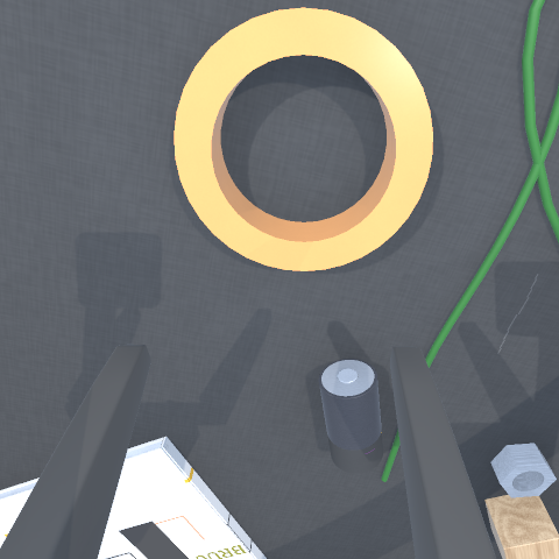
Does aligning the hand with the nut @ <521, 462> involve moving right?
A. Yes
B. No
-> A. Yes
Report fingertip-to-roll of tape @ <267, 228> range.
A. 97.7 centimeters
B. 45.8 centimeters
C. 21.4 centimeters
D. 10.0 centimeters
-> D. 10.0 centimeters
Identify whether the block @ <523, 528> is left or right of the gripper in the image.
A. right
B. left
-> A. right
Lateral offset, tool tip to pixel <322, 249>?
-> right 1.6 centimeters
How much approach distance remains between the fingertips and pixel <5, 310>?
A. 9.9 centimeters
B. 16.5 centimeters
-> A. 9.9 centimeters
